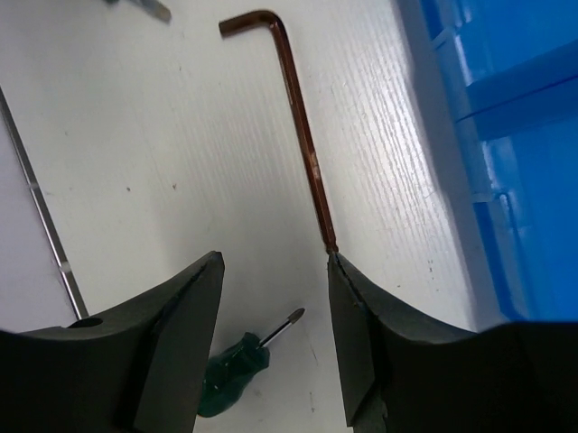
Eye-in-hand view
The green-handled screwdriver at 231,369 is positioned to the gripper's left.
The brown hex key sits 16.0 cm from the gripper's fingertips.
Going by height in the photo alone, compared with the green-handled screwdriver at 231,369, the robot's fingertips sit higher.
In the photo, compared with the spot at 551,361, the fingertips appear higher.
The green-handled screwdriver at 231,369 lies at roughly 22.8 cm from the camera.
